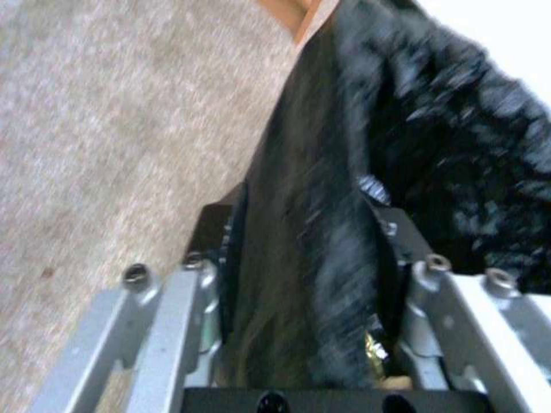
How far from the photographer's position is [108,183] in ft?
1.039

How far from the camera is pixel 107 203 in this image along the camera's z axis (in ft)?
1.019

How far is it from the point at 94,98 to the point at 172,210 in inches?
5.42

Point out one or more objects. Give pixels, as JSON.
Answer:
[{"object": "crinkled black liner", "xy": [321, 246]}]

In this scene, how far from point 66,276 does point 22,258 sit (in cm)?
3.9

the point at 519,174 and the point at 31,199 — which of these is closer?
the point at 519,174

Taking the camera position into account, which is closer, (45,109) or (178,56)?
(45,109)

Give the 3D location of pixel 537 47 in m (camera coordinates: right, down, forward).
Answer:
(0.654, -0.296, 0.698)

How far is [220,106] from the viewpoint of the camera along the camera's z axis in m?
0.413

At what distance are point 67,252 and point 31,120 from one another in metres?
0.119

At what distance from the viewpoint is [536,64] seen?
72.1 cm

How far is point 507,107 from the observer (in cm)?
18.9

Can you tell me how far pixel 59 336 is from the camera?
0.262m

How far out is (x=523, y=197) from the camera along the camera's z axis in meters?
0.207

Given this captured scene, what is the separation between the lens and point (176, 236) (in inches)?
13.15

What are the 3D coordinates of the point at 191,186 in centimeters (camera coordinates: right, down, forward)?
(-10.7, -1.8, 35.9)

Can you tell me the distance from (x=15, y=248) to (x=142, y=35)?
0.250m

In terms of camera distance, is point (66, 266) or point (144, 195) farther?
point (144, 195)
